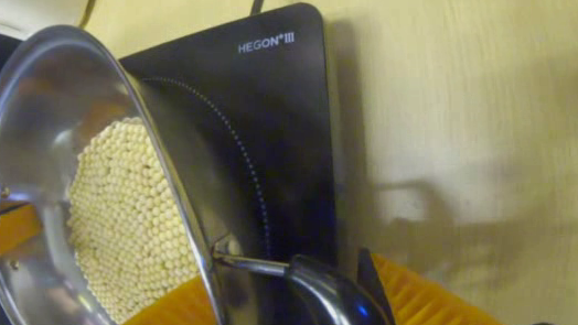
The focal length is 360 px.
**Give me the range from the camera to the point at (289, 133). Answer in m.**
About 0.177 m.

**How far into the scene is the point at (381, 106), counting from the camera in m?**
About 0.204 m.

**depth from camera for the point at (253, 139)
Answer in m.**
About 0.185 m.

